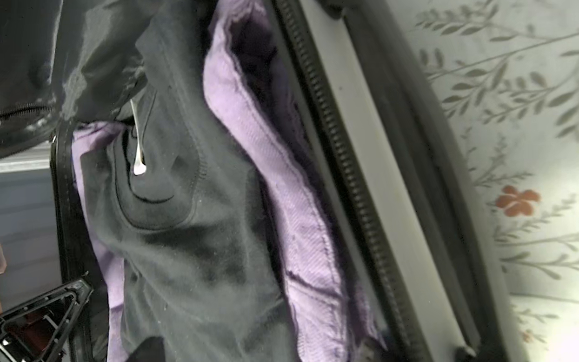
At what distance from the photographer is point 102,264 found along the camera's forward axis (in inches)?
12.37

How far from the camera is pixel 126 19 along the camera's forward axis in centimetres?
20.8

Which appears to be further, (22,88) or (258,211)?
(22,88)

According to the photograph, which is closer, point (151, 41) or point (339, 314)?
point (339, 314)

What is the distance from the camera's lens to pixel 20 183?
0.662 m

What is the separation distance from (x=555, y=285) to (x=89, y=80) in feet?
1.093

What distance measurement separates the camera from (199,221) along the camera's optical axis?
0.587 ft

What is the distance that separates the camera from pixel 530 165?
5.78 inches

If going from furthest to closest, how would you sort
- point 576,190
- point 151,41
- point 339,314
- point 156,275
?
1. point 156,275
2. point 151,41
3. point 576,190
4. point 339,314

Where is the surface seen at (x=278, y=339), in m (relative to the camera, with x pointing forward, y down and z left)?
(0.147, 0.069, 0.006)

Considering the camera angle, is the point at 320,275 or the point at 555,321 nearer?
the point at 320,275

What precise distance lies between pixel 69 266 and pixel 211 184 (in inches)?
10.77

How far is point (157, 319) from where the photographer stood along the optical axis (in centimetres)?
22.8

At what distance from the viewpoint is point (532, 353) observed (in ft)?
0.510

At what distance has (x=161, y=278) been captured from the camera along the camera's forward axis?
7.80 inches

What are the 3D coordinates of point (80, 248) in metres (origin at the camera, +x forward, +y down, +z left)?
(0.329, 0.071, 0.234)

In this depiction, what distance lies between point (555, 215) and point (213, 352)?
0.181m

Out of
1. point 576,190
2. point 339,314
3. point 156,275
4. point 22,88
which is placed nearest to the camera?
point 339,314

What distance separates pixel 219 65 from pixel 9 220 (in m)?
0.779

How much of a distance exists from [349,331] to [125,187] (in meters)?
0.214

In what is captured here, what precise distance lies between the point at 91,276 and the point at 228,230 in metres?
0.256

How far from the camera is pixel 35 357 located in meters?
0.238

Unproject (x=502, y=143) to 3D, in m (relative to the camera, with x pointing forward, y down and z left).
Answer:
(0.152, -0.016, -0.096)
